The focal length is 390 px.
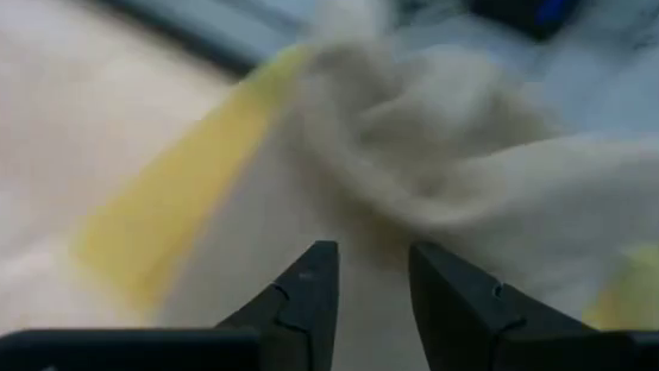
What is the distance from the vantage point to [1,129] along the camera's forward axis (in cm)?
26.5

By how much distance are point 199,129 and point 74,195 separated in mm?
90

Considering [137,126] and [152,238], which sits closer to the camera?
[152,238]

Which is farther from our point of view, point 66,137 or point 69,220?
point 66,137

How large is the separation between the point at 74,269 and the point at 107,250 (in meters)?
0.019

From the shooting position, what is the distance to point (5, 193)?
24.0cm

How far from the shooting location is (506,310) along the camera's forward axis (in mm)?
64

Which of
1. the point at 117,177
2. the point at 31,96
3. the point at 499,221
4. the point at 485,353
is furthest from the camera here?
the point at 31,96

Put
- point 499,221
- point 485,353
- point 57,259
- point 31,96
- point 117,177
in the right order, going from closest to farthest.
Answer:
point 485,353, point 499,221, point 57,259, point 117,177, point 31,96

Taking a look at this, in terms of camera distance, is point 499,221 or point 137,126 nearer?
point 499,221

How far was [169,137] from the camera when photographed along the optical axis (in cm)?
27.8

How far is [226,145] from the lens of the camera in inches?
10.92

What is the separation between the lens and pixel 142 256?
0.229 metres

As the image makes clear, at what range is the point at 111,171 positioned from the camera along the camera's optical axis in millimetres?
257

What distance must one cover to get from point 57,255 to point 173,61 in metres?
0.174

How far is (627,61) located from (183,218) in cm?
207.7

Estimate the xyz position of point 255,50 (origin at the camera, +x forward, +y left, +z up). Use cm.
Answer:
(31.7, 6.1, 11.1)

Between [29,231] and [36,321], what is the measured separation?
0.186 ft

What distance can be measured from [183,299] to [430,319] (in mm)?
157

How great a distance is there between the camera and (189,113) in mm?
292

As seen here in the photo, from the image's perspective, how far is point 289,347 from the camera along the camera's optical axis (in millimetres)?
46

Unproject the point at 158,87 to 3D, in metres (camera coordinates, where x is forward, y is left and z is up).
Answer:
(0.302, 0.133, 0.077)

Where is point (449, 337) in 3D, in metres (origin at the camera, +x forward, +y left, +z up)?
(0.077, -0.024, -0.030)
